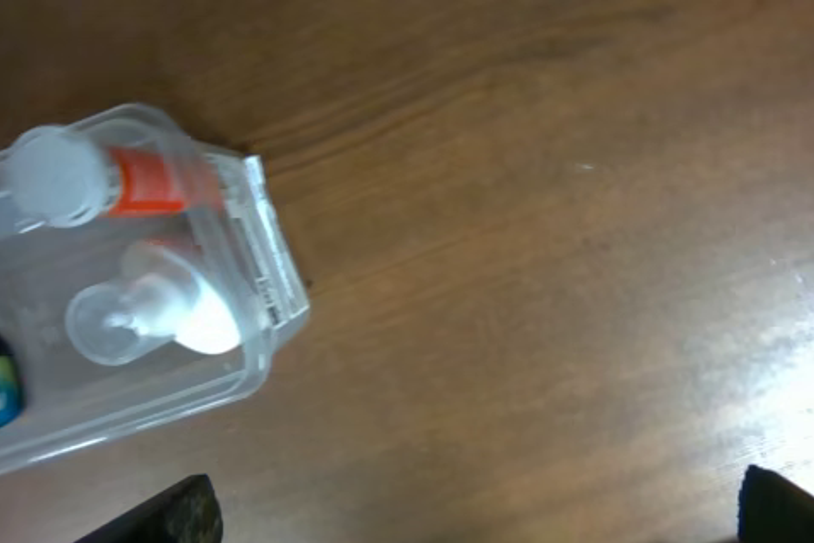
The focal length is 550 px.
Horizontally, the container at <14, 256> is offset from the gripper to the left.
The container at <14, 256> is at a depth of 350 mm.
